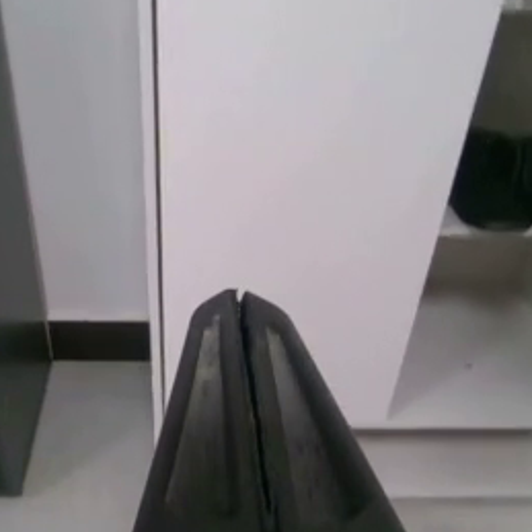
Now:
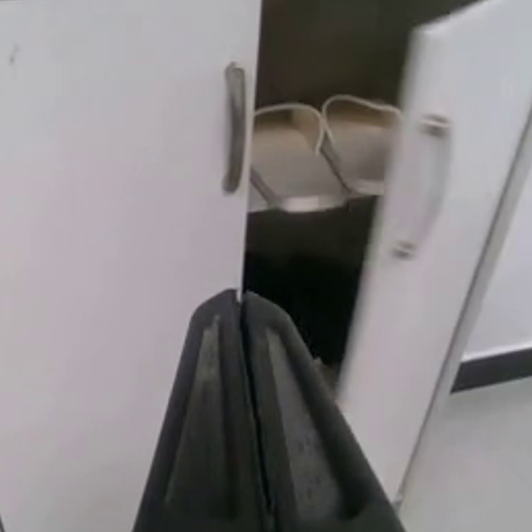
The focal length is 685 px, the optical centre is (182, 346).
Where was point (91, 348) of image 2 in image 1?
[307, 121]
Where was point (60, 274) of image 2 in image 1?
[297, 12]
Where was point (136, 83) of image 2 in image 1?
out of view
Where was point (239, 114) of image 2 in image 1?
out of view
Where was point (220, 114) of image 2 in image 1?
out of view
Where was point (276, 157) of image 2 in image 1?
out of view
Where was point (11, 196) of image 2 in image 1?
out of view
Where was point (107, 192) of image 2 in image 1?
out of view
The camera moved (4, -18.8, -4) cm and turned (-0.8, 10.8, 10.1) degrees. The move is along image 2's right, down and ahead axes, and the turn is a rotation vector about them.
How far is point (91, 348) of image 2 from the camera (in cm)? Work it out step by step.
Same point in image 1: (307, 121)
Lens distortion: small
Without the rotation = (307, 121) rotated by (0.8, -10.8, -10.1) degrees = (136, 106)
Disparity in y = 106 - 348 = -242 px
Pixels from centre = 106 - 346 = -240 px
Depth = (focal length × move down - pixels from centre × move ahead) / disparity = (685 × (-18.8) - (-240) × (-4)) / (-242) = (-12878 - 960) / (-242) = -13838 / (-242) = 57.2 cm
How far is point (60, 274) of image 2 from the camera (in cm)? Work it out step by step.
Same point in image 1: (297, 12)
Lens distortion: small
Without the rotation = (297, 12) rotated by (0.8, -10.8, -10.1) degrees = (107, -2)
Disparity in y = -2 - 274 = -276 px
Pixels from centre = -2 - 346 = -348 px
Depth = (focal length × move down - pixels from centre × move ahead) / disparity = (685 × (-18.8) - (-348) × (-4)) / (-276) = (-12878 - 1392) / (-276) = -14270 / (-276) = 51.7 cm
